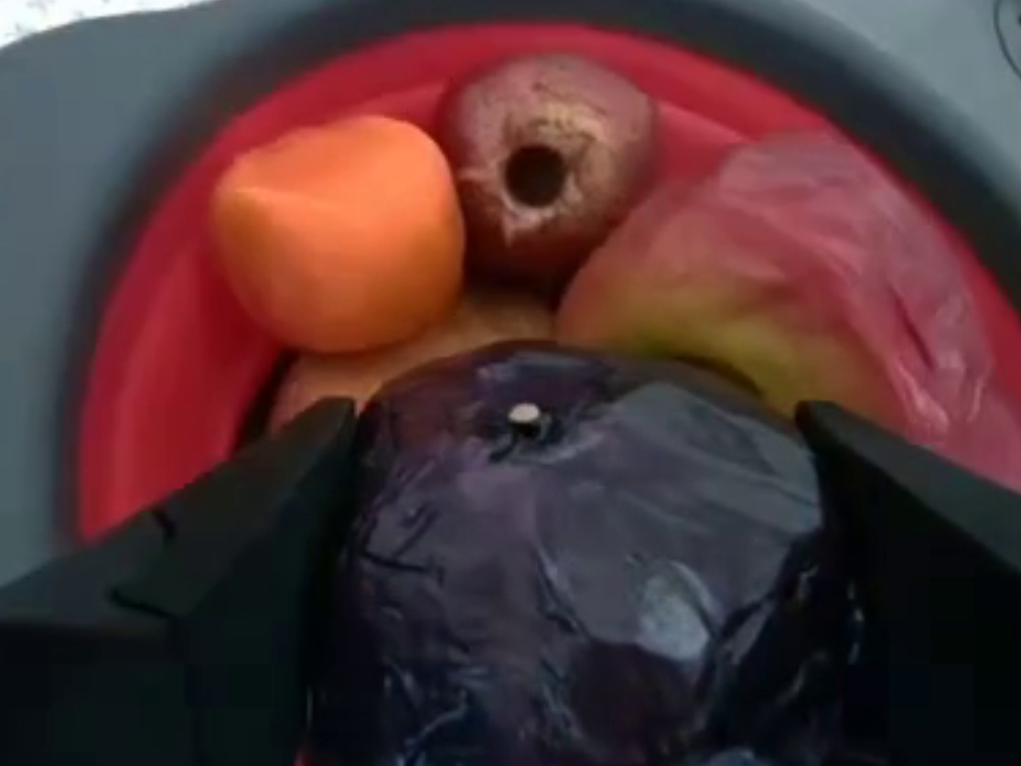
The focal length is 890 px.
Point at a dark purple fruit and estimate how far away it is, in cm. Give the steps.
Pixel: (558, 528)
Endpoints: (338, 558), (841, 558)
Size in the image = 841 - 338 = 503 px
Actual size ≈ 4.8 cm
Distance from the camera = focal length × actual size / size in the image = 890 × 4.8 / 503 = 8.5 cm
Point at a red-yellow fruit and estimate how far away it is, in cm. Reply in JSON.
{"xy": [805, 295], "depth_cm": 12.1}
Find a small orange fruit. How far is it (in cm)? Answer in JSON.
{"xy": [344, 223], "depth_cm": 13.3}
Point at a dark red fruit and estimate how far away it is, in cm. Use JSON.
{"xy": [547, 157], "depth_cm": 15.4}
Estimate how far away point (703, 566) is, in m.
0.08
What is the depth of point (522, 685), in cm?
7.2
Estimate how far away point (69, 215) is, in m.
0.11
